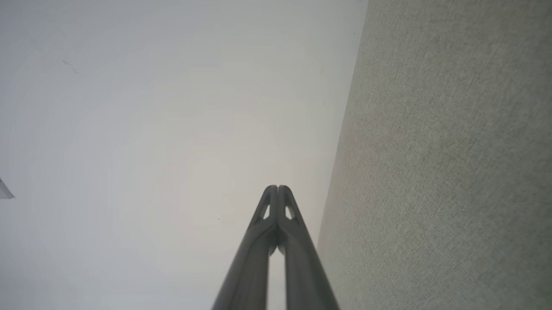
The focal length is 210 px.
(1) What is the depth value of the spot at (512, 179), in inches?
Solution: 4.5 inches
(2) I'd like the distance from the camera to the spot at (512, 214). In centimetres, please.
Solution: 11.3 centimetres
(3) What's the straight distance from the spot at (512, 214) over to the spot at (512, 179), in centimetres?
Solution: 2.0 centimetres
